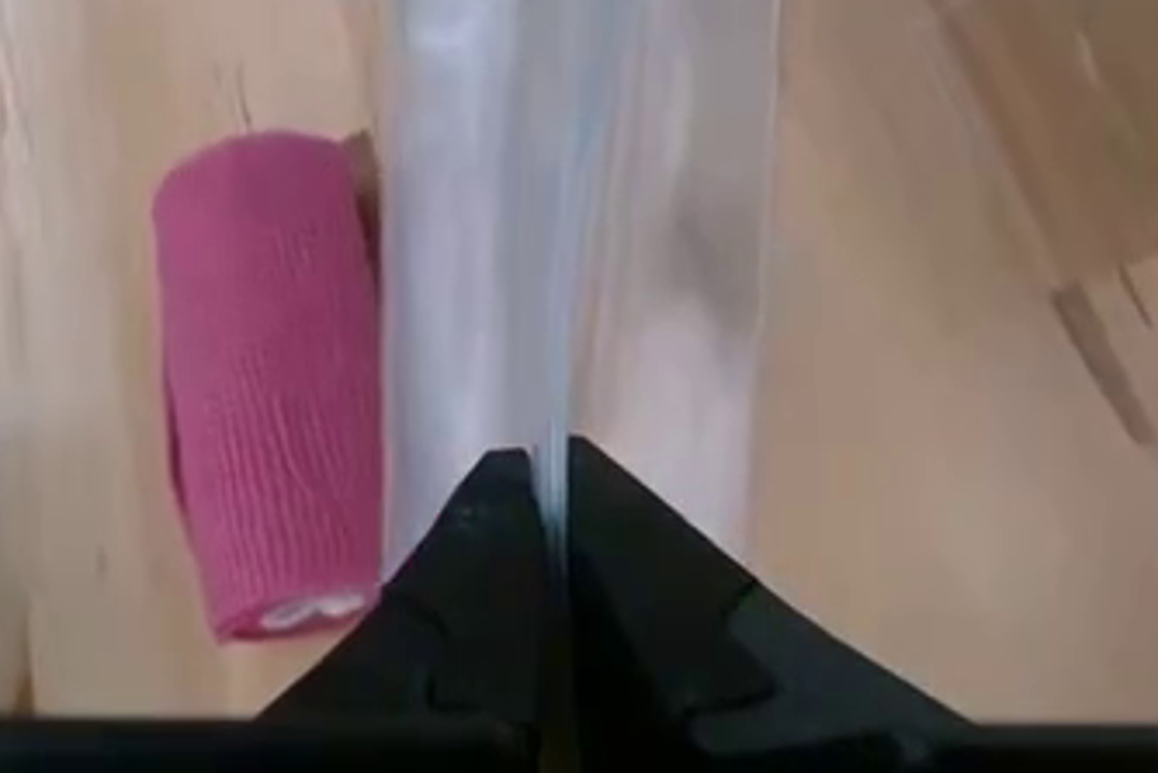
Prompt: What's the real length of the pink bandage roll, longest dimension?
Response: Approximately 10.2 centimeters

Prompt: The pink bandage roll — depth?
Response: Approximately 22.8 centimeters

